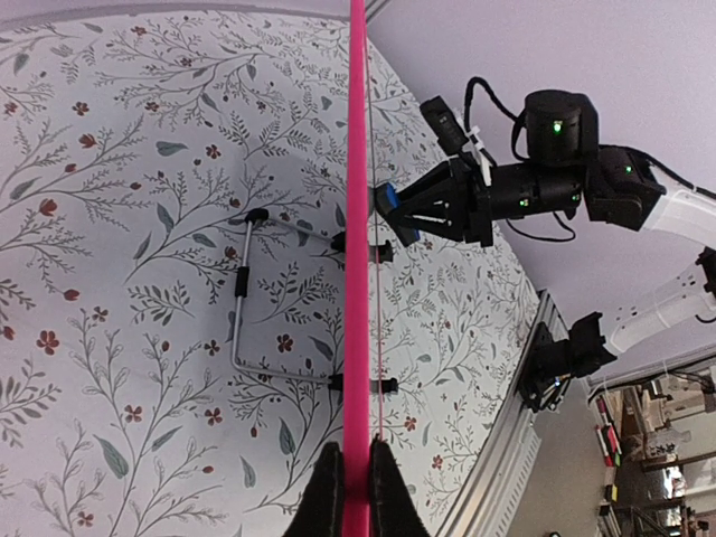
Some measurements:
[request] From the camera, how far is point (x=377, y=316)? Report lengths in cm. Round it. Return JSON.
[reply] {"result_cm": 41}
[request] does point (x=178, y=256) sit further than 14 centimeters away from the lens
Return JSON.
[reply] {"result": true}
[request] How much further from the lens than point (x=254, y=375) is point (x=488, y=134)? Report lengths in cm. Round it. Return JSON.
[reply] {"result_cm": 41}
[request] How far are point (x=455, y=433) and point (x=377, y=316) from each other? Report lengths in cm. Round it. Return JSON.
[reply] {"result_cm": 18}
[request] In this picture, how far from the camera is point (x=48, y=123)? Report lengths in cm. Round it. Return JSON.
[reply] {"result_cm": 24}
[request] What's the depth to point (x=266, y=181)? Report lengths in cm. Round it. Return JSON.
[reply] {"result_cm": 38}
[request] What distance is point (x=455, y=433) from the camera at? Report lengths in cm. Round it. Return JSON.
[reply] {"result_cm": 42}
